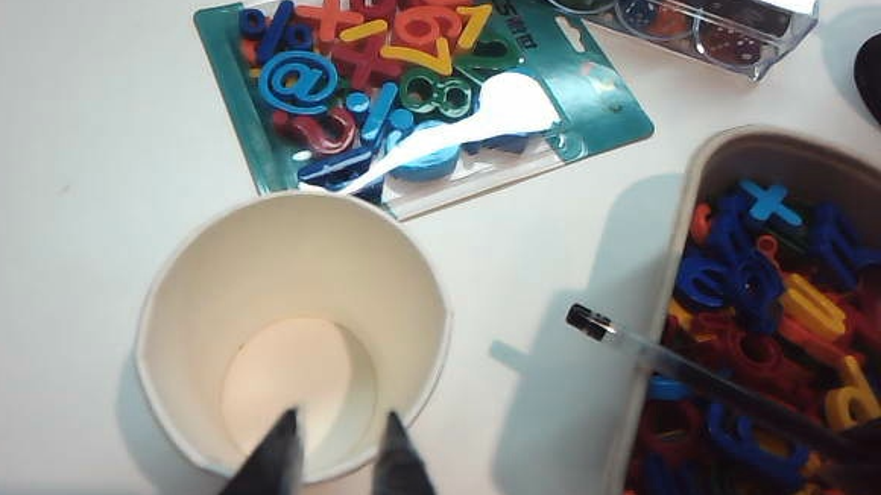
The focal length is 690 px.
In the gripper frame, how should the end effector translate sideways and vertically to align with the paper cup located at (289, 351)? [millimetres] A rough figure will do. left: 34 / down: 98
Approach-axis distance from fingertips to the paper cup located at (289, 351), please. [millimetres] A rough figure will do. 116
